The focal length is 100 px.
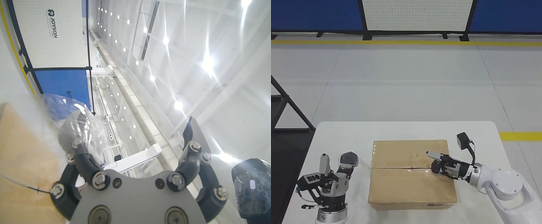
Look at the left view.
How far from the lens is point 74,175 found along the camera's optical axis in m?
0.07

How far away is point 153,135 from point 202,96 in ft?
11.42

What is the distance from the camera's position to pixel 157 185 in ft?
0.20

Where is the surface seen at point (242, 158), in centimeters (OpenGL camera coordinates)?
(417.7, -187.5, -369.4)

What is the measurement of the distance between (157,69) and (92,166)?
7.01 meters

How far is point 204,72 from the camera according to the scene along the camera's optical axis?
4481 mm

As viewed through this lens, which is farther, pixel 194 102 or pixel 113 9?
pixel 113 9

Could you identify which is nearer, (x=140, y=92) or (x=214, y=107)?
(x=214, y=107)

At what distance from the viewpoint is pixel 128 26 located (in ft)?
24.66

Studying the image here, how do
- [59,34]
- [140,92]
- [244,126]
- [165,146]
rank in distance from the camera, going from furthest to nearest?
[140,92], [165,146], [244,126], [59,34]

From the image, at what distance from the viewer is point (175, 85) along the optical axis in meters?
5.63

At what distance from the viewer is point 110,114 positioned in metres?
9.22

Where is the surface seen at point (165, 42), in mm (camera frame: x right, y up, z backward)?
(1543, 3873, -5512)

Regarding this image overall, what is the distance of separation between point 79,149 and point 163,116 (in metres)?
6.53

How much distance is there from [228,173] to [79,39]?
21.537 feet

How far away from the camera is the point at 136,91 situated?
8028 mm

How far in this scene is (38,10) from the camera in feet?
4.16

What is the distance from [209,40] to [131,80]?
5600 mm

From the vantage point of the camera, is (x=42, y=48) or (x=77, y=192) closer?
(x=77, y=192)

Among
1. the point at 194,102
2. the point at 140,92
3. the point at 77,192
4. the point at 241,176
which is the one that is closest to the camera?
the point at 77,192

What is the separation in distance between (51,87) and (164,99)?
5.55m

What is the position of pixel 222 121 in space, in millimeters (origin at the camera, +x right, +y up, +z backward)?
(3575, -383, -4190)

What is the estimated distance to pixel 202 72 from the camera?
4538mm
